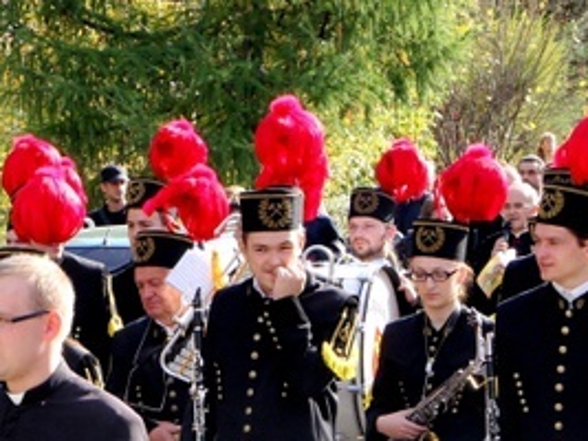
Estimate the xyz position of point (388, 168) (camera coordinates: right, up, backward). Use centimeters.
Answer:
(58, 32, -1441)

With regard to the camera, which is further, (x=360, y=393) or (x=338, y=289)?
(x=360, y=393)

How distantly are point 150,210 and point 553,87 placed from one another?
92.0 feet

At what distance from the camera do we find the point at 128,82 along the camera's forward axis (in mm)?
22602

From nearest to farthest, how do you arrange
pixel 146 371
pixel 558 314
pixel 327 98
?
pixel 558 314 < pixel 146 371 < pixel 327 98

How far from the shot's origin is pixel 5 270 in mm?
5611

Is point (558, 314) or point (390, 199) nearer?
point (558, 314)

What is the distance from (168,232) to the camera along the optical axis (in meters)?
9.76

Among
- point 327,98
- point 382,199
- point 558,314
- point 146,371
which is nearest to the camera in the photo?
point 558,314

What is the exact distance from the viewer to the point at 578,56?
133 ft

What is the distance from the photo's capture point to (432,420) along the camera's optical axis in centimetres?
930

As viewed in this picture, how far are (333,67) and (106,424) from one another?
17077 mm

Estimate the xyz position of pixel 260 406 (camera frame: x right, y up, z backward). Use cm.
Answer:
(-12, -69, -852)

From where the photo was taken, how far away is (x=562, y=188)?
322 inches

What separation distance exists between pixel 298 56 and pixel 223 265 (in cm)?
1308

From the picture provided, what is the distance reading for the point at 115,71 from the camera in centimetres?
2261

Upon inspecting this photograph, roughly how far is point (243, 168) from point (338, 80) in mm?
1362

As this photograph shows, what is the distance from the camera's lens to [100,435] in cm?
563

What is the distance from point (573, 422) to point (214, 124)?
14699 mm

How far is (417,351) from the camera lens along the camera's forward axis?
9.42 m

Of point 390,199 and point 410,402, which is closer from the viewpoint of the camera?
point 410,402

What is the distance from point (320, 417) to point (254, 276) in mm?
580

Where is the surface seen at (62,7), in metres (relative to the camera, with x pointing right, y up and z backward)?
(-2.32, 2.14, -23.19)
